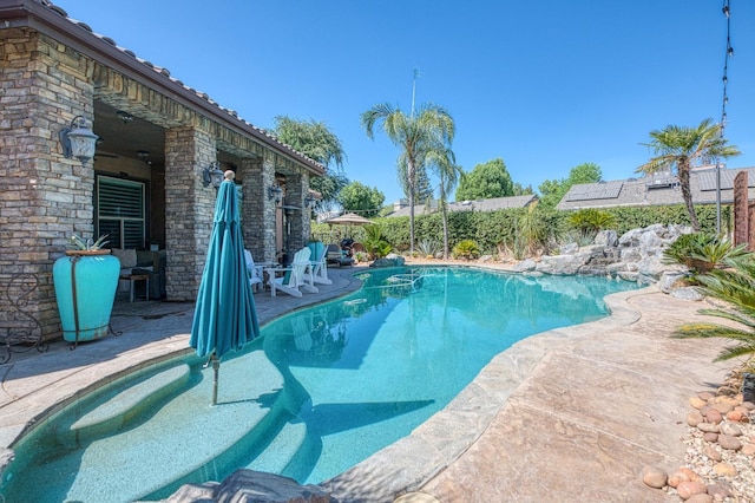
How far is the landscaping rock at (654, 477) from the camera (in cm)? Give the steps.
Edges: (641, 477), (668, 477)
Real span ~ 14.4 cm
Apparent span = 668 - 641 = 27 px
Focal length ~ 350 px
Distance = focal length * real span / apparent span = 350 * 14.4 / 27 = 186.7 cm
